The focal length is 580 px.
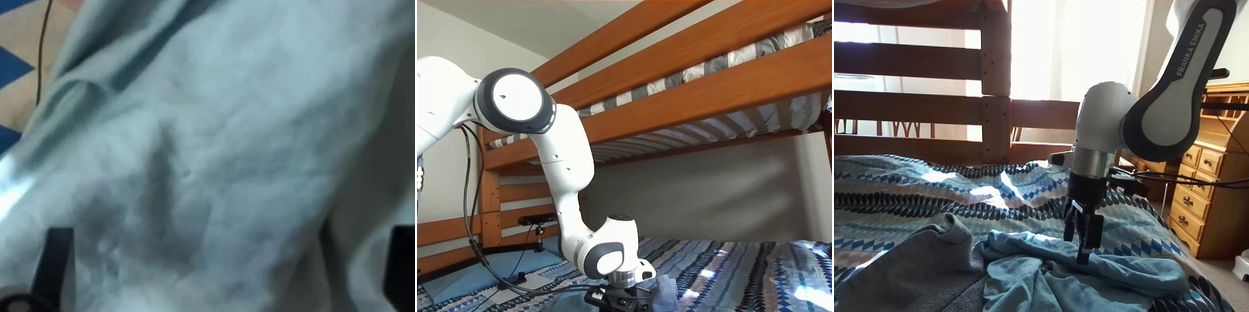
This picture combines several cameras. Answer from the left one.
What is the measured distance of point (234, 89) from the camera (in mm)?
149

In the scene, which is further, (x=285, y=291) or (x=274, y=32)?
(x=285, y=291)

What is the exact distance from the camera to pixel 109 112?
0.162 m

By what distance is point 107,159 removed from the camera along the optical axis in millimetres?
154

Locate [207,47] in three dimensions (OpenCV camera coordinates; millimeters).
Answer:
(0, -28, 152)

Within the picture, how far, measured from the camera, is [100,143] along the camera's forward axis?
0.156 meters

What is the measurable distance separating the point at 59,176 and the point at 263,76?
0.060 meters

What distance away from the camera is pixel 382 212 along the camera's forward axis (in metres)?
0.192

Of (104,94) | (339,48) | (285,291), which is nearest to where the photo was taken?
(339,48)

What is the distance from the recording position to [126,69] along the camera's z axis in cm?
16.4

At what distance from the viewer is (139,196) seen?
0.156m

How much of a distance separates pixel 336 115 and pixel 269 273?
48mm

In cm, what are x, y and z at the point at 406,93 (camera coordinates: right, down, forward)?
(5.9, -1.9, 18.9)

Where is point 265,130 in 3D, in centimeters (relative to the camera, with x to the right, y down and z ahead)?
(1.4, -0.6, 14.9)

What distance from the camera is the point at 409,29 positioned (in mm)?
149

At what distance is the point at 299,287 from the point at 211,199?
0.163 ft

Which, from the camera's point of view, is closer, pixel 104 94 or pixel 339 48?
pixel 339 48

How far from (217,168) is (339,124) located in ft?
0.105

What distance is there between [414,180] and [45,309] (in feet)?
0.418

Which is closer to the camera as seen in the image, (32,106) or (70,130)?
(70,130)

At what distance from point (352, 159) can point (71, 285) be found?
0.079 m

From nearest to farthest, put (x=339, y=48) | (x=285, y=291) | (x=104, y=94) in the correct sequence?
(x=339, y=48) < (x=104, y=94) < (x=285, y=291)

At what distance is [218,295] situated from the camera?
16.8 centimetres
